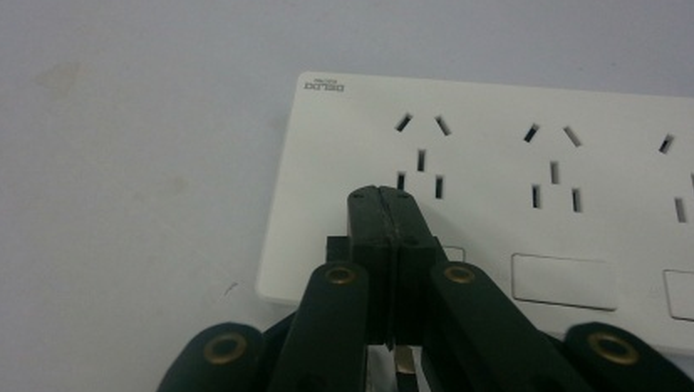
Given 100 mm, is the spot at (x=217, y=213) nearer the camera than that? nope
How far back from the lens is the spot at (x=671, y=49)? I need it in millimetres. 165 mm
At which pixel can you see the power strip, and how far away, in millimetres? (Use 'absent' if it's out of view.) (x=493, y=138), 127 mm
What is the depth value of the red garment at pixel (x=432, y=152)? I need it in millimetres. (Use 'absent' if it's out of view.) absent
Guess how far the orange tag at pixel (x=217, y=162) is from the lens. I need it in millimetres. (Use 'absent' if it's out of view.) absent
